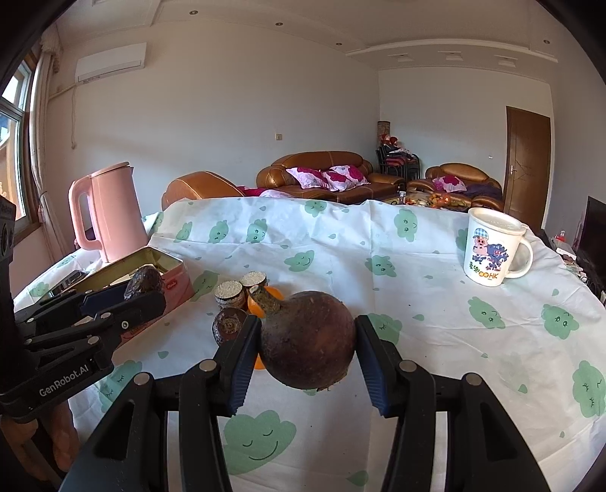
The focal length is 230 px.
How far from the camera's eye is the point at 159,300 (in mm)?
136

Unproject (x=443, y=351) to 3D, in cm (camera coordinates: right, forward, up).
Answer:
(13.3, 18.4, -8.7)

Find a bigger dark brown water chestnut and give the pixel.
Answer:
(309, 344)

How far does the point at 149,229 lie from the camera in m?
0.509

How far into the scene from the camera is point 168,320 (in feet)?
0.787

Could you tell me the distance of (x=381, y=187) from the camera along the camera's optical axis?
9.868 feet

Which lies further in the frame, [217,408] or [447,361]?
[447,361]

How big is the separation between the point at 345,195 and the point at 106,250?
8.043ft

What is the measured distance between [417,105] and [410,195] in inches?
109.22

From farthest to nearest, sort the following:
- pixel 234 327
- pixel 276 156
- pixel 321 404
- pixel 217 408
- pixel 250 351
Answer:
pixel 276 156
pixel 234 327
pixel 321 404
pixel 250 351
pixel 217 408

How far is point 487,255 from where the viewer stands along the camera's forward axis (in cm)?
25.1

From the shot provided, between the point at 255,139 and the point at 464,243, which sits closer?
the point at 464,243

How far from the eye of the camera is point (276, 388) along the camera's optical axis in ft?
0.551

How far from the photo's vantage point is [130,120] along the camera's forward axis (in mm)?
1520

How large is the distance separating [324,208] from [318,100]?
3429 millimetres

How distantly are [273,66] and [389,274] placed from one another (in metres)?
3.342

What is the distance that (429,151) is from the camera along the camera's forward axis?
3.495 m

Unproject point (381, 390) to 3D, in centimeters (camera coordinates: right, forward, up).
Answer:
(2.6, 6.8, -4.4)
